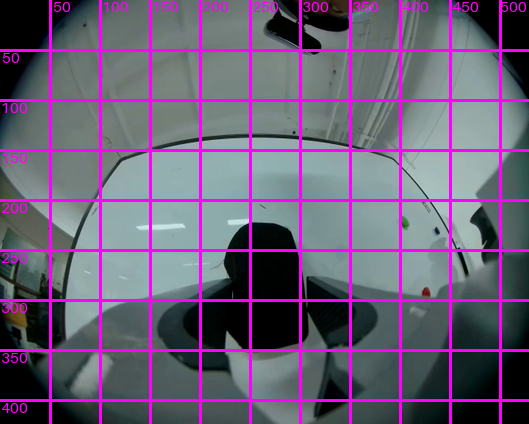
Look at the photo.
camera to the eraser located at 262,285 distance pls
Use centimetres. The range from the camera to the eraser located at 262,285 is 9 centimeters.
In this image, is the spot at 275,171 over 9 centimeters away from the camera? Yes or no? yes
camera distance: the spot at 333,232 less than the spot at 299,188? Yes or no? yes
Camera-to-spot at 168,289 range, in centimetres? Measured from the camera, the spot at 168,289 is 10 centimeters away.
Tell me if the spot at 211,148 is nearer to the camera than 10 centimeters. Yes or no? no
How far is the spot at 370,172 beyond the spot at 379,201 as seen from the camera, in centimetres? The spot at 370,172 is more remote from the camera than the spot at 379,201 by 7 centimeters.
